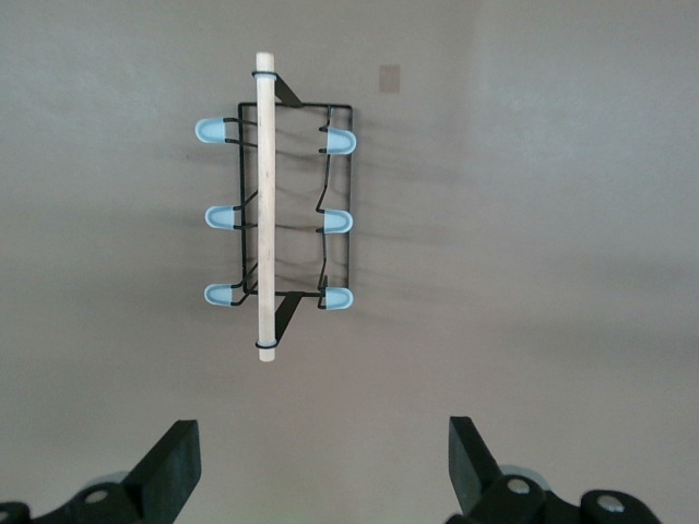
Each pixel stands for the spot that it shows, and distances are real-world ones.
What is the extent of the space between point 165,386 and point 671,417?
68.1 centimetres

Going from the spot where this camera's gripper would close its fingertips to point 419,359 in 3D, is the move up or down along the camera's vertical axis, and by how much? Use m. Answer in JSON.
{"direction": "down", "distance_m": 0.059}

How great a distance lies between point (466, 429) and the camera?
137mm

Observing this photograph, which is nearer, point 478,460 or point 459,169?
point 478,460

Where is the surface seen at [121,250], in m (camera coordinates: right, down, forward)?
(-0.289, -0.020, 0.525)

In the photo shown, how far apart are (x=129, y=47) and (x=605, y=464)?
2.638 feet

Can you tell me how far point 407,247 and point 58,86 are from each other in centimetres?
44.6

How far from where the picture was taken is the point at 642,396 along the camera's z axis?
558 mm

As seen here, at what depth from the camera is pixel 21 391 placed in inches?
22.54

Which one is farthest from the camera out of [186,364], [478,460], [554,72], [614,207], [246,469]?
[246,469]

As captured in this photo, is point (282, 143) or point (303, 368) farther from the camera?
point (303, 368)

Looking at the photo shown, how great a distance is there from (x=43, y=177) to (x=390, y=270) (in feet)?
1.43

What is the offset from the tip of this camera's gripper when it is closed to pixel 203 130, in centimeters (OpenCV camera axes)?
(-11.1, -17.3, 17.9)

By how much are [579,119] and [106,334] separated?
64.1cm

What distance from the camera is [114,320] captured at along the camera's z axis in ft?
1.79

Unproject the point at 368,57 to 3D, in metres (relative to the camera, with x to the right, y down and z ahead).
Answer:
(0.018, -0.234, 0.470)

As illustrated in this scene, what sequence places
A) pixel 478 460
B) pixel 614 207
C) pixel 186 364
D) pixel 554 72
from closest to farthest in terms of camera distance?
pixel 478 460 → pixel 554 72 → pixel 614 207 → pixel 186 364

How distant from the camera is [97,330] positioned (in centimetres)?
55.0

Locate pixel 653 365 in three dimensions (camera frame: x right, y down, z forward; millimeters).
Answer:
(393, 129, 547)

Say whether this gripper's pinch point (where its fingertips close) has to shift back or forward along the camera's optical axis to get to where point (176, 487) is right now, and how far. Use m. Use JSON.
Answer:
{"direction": "back", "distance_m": 0.033}

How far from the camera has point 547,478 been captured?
0.59 metres

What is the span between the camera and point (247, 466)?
0.59 metres

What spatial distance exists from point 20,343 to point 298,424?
38.5 cm

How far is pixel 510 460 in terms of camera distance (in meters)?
0.58

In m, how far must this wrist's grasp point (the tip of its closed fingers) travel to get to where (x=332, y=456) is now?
0.47

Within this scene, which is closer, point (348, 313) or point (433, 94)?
point (433, 94)

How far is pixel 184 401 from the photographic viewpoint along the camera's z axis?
22.50 inches
